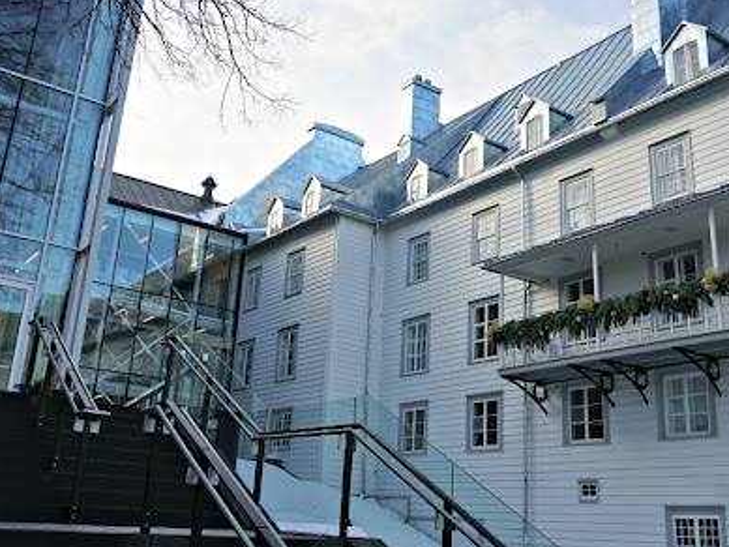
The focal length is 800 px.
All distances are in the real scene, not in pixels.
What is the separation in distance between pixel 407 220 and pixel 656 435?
11393 millimetres

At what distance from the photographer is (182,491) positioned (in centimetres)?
805

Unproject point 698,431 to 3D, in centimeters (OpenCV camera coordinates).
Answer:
(657, 311, 1546)

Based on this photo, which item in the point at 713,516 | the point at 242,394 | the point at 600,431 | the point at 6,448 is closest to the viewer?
the point at 6,448

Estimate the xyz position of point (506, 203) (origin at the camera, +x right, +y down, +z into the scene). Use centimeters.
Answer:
(389, -192, 2151)

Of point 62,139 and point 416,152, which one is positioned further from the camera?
point 416,152

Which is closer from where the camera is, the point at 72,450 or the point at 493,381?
the point at 72,450

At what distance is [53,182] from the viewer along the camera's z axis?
15891 mm

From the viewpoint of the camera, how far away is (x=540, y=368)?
56.7 feet

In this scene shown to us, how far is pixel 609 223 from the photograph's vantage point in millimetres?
16296

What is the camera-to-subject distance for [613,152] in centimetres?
1860

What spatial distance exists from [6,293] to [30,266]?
64 centimetres

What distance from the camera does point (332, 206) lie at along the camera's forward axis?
2565cm

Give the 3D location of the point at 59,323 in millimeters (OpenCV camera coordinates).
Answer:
(-5699, 917, 15384)

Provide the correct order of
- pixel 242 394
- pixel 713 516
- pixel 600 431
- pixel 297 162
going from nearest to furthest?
pixel 713 516, pixel 600 431, pixel 242 394, pixel 297 162

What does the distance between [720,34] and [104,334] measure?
67.5 feet

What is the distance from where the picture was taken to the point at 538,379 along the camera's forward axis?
60.1 feet

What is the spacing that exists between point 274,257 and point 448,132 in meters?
7.82

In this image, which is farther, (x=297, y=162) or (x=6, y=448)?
(x=297, y=162)

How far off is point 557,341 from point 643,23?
9406 mm

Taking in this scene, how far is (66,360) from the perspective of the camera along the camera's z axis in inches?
374

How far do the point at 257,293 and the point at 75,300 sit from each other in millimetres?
14419

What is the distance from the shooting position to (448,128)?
95.6 feet
